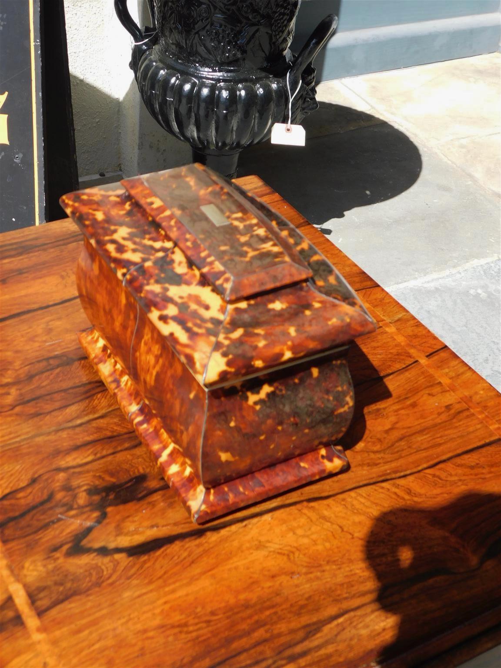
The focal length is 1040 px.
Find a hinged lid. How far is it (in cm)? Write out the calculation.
Location: (202, 300)
Edges: (61, 202), (341, 346)
Size in pixels = √((341 - 61)² + (346 - 202)²) = 315 px
Real size ≈ 18.5 cm
Depth = focal length · real size / size in pixels = 1040 · 18.5 / 315 = 61.1 cm
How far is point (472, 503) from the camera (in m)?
0.668
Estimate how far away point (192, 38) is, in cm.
107.9
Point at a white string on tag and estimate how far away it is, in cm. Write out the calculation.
Location: (288, 128)
Edges: (288, 144), (290, 70)
Size in pixels = √((290 - 288)² + (144 - 70)²) = 74 px
Real size ≈ 6.7 cm
Depth = focal length · real size / size in pixels = 1040 · 6.7 / 74 = 94.2 cm
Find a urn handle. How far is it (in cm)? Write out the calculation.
Location: (312, 46)
Edges: (292, 80), (336, 16)
Size in pixels = √((336 - 292)² + (80 - 16)²) = 78 px
Real size ≈ 7.9 cm
Depth = focal length · real size / size in pixels = 1040 · 7.9 / 78 = 105.3 cm
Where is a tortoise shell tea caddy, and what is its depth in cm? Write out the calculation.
Location: (216, 335)
Edges: (133, 178), (296, 485)
Size in pixels = √((296 - 133)² + (485 - 178)²) = 348 px
Real size ≈ 21.1 cm
Depth = focal length · real size / size in pixels = 1040 · 21.1 / 348 = 63.1 cm
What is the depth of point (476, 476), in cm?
68.5
